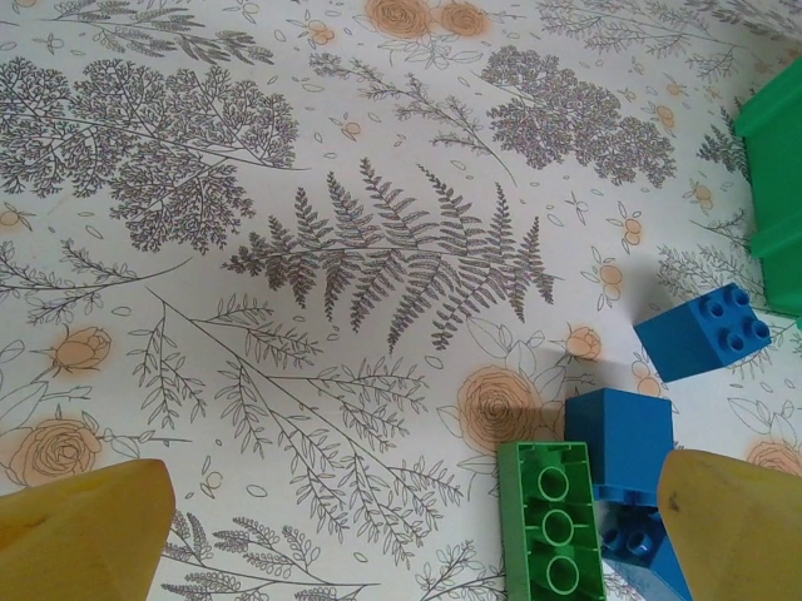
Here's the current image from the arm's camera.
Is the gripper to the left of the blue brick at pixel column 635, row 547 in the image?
Yes
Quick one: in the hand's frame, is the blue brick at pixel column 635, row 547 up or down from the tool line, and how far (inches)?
Down by 3.8 in
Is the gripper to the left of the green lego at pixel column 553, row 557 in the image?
Yes
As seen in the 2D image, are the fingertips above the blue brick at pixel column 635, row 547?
Yes
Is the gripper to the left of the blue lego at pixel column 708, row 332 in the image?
Yes
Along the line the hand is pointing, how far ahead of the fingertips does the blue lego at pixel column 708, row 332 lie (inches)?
Roughly 4.5 in
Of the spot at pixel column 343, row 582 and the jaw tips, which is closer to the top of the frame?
The jaw tips
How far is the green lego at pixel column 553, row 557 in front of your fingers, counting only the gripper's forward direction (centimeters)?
Roughly 5.2 cm
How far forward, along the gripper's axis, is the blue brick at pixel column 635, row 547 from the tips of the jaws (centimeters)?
Roughly 5.7 cm
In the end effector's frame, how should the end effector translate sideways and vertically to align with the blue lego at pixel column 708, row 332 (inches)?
Right by 5.1 in, down by 1.3 in
